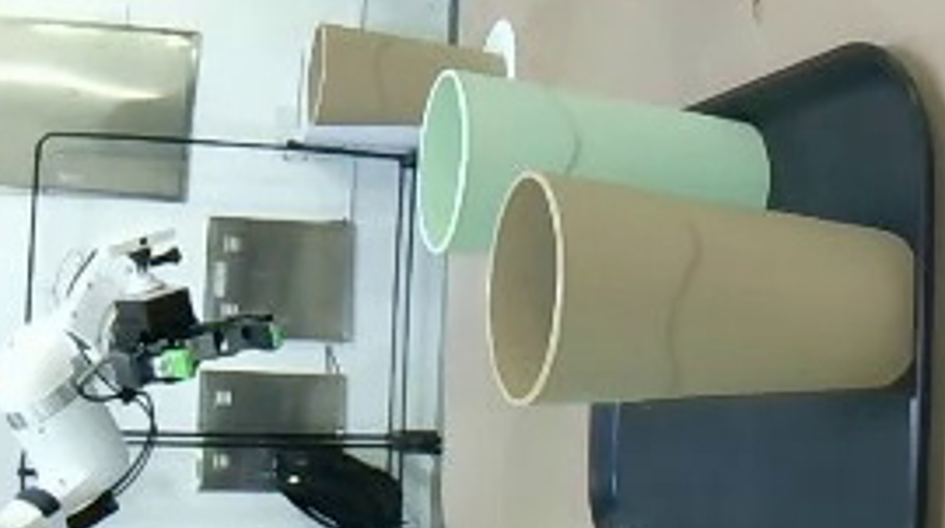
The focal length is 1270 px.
Input: Which way should the camera pan to push the tan cup at (624, 291) further from the centre of the view, right or left?
Output: Left
Input: To centre the tan cup at (624, 291) by extending the frame, which side should I extend, left or right?
Output: Right
Input: If you were aiming the camera, would you swing it right or left to put the tray at (782, 512) dead centre?
Output: Right
